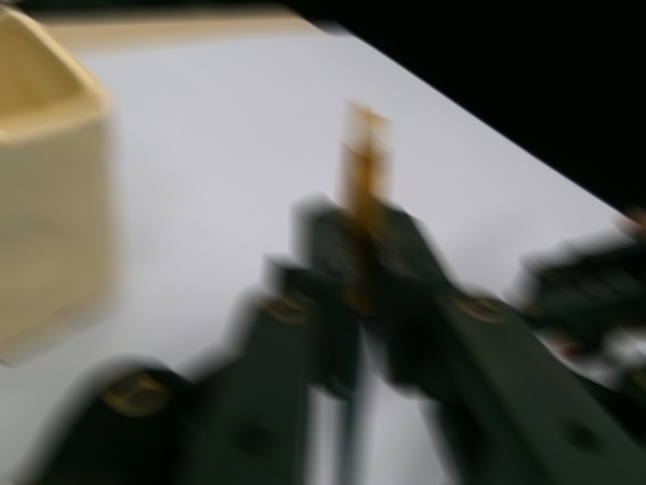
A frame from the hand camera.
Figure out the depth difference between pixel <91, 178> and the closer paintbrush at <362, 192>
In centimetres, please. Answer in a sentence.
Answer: It's 5.7 cm farther away.
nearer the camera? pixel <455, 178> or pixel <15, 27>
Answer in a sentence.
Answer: Pixel <15, 27> is the nearer one.
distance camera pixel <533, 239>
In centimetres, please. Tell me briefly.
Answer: Looks like 37.0 cm.
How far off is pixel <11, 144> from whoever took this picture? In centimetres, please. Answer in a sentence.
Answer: It's roughly 12.3 cm from the lens.
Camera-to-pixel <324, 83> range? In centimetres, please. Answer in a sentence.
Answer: I'd say 44.9 cm.
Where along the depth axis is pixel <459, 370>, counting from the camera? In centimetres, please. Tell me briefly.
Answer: About 6.7 cm.
